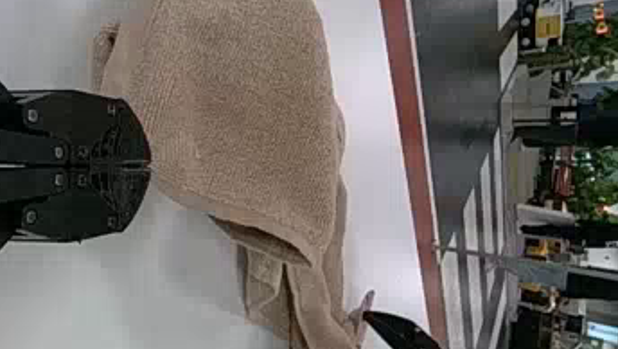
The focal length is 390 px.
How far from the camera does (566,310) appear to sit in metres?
9.082

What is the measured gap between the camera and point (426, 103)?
325.8 cm

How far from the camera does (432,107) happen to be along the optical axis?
338.4cm

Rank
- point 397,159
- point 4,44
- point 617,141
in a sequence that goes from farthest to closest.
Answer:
point 617,141
point 397,159
point 4,44

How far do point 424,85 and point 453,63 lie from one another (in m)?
0.922

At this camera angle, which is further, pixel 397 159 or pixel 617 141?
pixel 617 141

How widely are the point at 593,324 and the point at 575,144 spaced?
7.085 metres

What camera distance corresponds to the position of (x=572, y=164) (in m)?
10.805

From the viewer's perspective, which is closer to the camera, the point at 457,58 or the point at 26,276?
the point at 26,276

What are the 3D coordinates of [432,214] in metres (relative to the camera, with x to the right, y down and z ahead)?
(1.070, 0.352, 3.504)

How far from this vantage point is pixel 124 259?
0.277 meters

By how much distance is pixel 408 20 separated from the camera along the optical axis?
2.822 m

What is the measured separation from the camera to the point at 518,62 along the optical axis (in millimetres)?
7610

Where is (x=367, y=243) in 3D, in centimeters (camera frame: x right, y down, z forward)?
(7.8, 9.4, 54.0)

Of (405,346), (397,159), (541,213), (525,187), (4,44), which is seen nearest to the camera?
(4,44)

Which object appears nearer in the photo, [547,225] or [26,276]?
[26,276]

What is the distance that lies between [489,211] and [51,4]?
617.8 centimetres

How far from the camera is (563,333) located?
860.8cm

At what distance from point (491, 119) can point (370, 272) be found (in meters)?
5.716

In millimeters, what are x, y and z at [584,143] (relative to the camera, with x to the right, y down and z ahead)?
(3843, -445, 5686)

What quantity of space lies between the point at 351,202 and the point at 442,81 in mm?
3445

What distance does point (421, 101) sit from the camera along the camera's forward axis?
10.262 feet

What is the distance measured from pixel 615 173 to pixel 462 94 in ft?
31.779
